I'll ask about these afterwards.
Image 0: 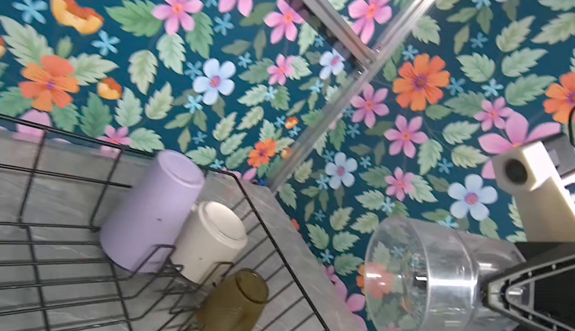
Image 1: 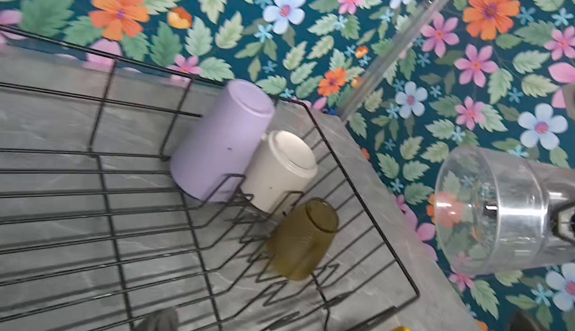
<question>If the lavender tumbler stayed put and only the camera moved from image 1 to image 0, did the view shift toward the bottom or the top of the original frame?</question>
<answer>the top</answer>
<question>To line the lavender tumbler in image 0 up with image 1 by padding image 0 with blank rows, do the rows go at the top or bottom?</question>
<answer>bottom</answer>
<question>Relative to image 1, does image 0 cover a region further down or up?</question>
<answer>up</answer>
